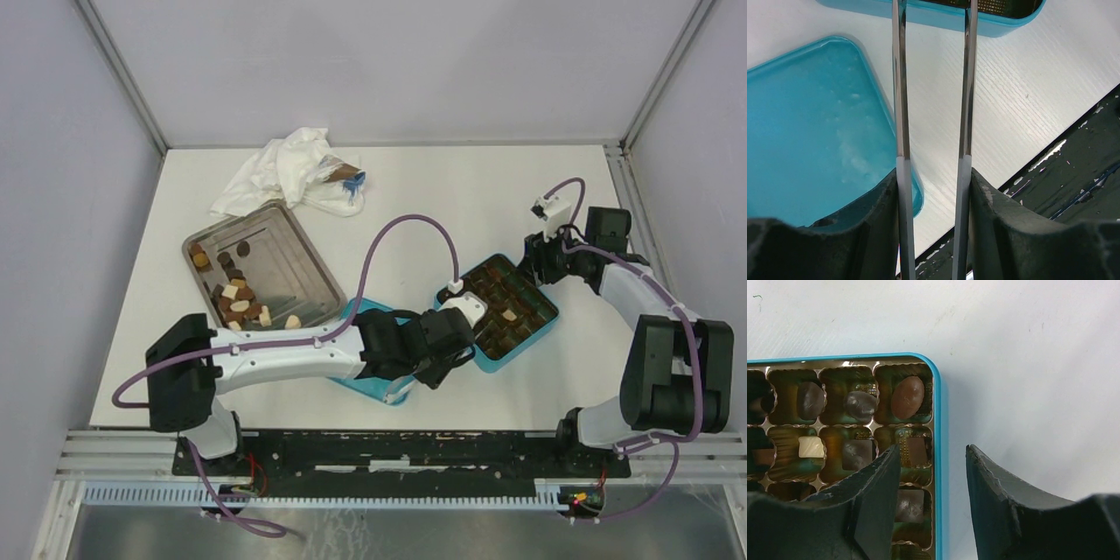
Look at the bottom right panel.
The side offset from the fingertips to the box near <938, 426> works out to 4 millimeters right.
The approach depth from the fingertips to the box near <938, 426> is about 22 millimeters.
